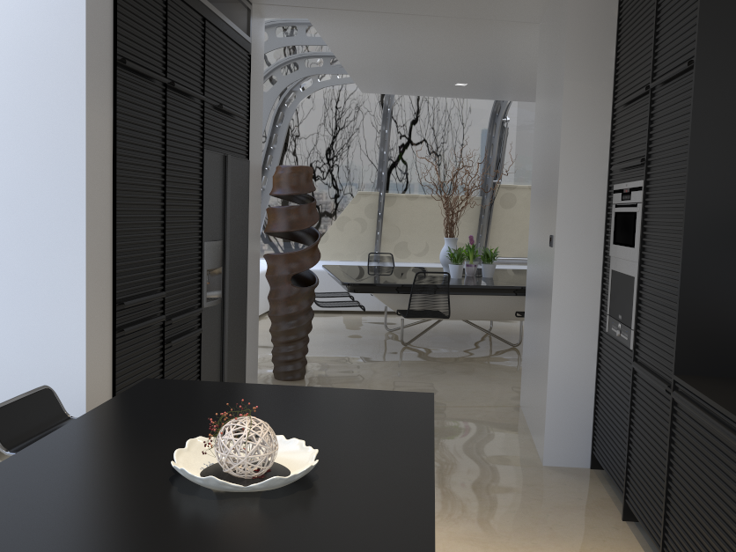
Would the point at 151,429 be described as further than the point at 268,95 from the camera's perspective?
No

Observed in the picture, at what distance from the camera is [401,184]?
11.3 meters

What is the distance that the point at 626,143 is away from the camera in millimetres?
4102

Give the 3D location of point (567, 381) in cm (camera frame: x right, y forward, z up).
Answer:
(117, 456, -62)

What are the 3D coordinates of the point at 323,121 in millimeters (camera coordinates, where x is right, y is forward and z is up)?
(-613, 10792, 2125)

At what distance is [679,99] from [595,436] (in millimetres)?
2110

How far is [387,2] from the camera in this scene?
5390 mm

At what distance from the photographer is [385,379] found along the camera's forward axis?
6.87 m

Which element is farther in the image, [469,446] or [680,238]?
[469,446]

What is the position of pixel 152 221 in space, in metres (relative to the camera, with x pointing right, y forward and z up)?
(-1.07, 3.87, 0.27)

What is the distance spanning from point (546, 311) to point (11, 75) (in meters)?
3.17

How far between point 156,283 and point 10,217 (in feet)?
2.90

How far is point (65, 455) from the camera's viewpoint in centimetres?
187

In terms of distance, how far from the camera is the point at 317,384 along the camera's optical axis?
21.6ft

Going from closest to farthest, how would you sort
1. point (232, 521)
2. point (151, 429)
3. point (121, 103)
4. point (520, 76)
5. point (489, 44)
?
point (232, 521) < point (151, 429) < point (121, 103) < point (489, 44) < point (520, 76)

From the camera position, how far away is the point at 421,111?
35.7ft

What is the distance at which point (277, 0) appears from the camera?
17.8ft

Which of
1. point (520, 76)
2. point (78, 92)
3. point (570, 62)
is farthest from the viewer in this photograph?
point (520, 76)

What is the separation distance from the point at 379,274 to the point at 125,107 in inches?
217

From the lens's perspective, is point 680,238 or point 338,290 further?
point 338,290

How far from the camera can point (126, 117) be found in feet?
11.6

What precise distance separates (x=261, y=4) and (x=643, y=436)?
12.8 ft

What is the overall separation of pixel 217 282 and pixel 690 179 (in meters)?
3.00
